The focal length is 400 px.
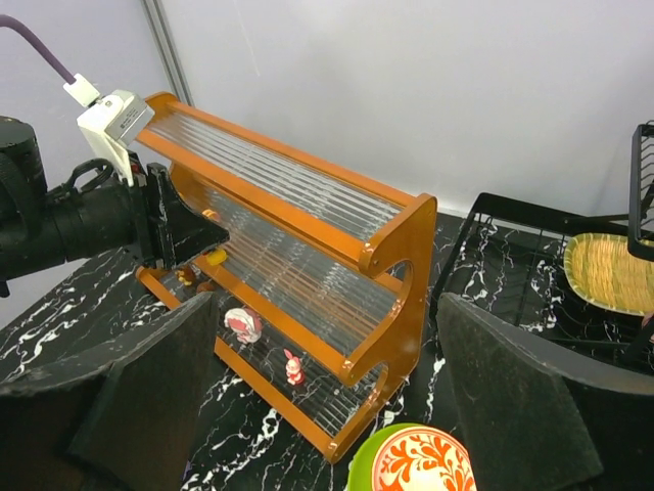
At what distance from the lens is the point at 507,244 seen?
0.746 metres

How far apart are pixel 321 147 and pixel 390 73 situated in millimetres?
244

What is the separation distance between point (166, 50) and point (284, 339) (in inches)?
27.63

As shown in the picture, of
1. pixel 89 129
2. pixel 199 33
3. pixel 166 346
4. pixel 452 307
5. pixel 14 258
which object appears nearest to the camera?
pixel 166 346

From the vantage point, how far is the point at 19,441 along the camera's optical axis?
0.181 ft

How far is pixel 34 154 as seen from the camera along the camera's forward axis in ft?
0.917

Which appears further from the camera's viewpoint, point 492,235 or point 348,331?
point 492,235

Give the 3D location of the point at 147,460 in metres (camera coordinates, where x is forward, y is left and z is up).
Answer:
(0.091, 0.042, -0.048)

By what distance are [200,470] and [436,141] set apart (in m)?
0.661

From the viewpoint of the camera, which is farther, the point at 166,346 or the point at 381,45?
the point at 381,45

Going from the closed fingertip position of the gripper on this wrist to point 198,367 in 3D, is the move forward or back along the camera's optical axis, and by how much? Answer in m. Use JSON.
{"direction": "back", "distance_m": 0.024}

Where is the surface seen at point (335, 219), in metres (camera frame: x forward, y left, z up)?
(0.390, -0.004, 0.030)

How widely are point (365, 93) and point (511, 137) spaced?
0.278 m

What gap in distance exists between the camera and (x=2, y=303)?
0.720 meters

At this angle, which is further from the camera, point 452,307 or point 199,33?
point 199,33

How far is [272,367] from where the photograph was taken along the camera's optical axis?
0.601 metres

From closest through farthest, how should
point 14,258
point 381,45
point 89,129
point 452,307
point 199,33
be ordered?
point 452,307, point 14,258, point 89,129, point 381,45, point 199,33

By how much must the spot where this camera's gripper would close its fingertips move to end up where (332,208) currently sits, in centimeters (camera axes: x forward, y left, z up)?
(25.4, -0.3, 6.1)

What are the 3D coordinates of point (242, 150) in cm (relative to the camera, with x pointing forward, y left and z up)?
(50.5, 11.2, 12.5)

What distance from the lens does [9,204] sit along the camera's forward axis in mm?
282

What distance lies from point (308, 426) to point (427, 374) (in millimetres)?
185

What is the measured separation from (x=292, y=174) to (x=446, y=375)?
35.5cm

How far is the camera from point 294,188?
43.5 cm

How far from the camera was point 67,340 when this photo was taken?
0.672 m

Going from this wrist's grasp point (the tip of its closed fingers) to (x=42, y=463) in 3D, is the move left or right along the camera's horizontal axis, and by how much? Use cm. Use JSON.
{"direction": "left", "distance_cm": 4.3}

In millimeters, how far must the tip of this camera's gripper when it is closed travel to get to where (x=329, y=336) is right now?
456

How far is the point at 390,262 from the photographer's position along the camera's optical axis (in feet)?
1.181
